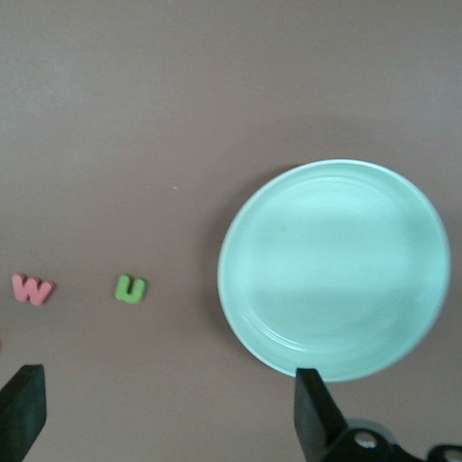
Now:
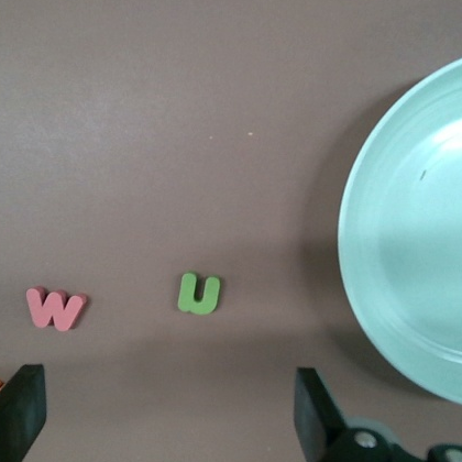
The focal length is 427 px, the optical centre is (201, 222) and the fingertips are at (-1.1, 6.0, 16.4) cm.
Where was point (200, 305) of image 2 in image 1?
[130, 297]
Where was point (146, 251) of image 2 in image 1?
[97, 257]
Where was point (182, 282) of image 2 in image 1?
[119, 280]
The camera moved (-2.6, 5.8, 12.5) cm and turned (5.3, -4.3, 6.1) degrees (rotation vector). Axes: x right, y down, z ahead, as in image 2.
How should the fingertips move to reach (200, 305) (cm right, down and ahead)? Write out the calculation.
Match in image 1: (130, 297)
Lens distortion: small
Corrected for the turn = (130, 297) rotated by (-5.3, 4.3, -6.1) degrees = (172, 343)
Parallax in y = 343 - 305 = 38 px
Pixels from centre = 343 - 222 = 121 px
Depth = (focal length * move down - pixels from centre * move ahead) / parallax = (427 * 5.8 - 121 * 12.5) / 38 = (2476.6 - 1512.5) / 38 = 964.1 / 38 = 25.4 cm
Right of the camera = (x - centre x) * depth / focal length = (200 - 201) * 25.4 / 427 = -0.1 cm
Down from the camera = (y - centre y) * depth / focal length = (305 - 222) * 25.4 / 427 = 4.9 cm
From the fingertips = (right, down, depth) - fingertips = (-0.1, 4.9, 25.4) - (-1.1, 6.0, 16.4) = (1.0, -1.1, 9.0) cm
Between the fingers? no
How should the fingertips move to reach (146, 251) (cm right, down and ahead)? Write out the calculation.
Match in image 1: (97, 257)
Lens distortion: small
Corrected for the turn = (97, 257) rotated by (-5.3, 4.3, -6.1) degrees = (136, 305)
Parallax in y = 305 - 251 = 54 px
Pixels from centre = 305 - 222 = 83 px
Depth = (focal length * move down - pixels from centre * move ahead) / parallax = (427 * 5.8 - 83 * 12.5) / 54 = (2476.6 - 1037.5) / 54 = 1439.1 / 54 = 26.6 cm
Right of the camera = (x - centre x) * depth / focal length = (146 - 201) * 26.6 / 427 = -3.4 cm
Down from the camera = (y - centre y) * depth / focal length = (251 - 222) * 26.6 / 427 = 1.8 cm
From the fingertips = (right, down, depth) - fingertips = (-3.4, 1.8, 26.6) - (-1.1, 6.0, 16.4) = (-2.3, -4.2, 10.2) cm
Between the fingers? no
